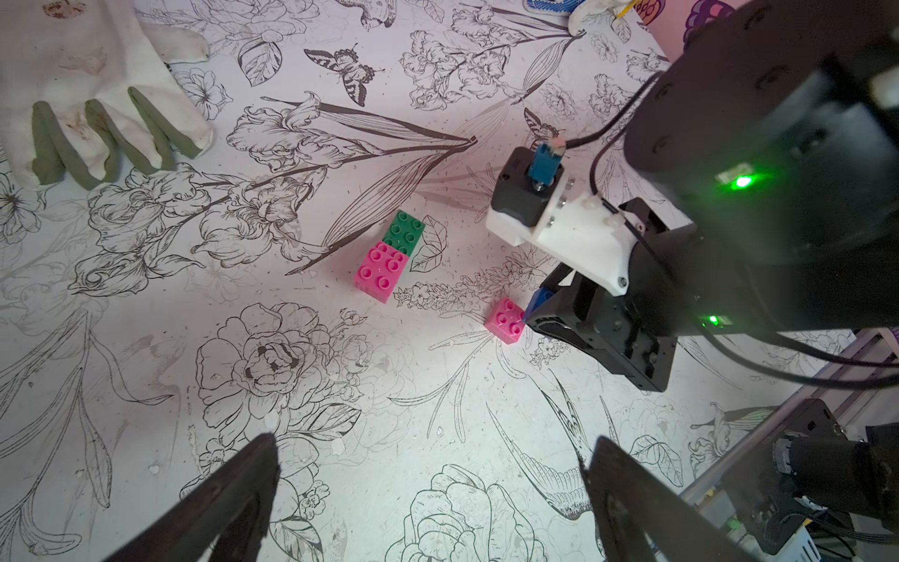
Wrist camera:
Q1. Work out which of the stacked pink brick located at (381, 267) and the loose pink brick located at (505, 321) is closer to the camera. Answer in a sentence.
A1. The stacked pink brick is the nearer one.

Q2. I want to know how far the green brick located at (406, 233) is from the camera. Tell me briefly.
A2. Estimated at 31.2cm.

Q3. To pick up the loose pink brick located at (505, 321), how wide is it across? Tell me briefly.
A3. roughly 3.5cm

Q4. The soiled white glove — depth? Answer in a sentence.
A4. It's roughly 28.6cm from the lens.

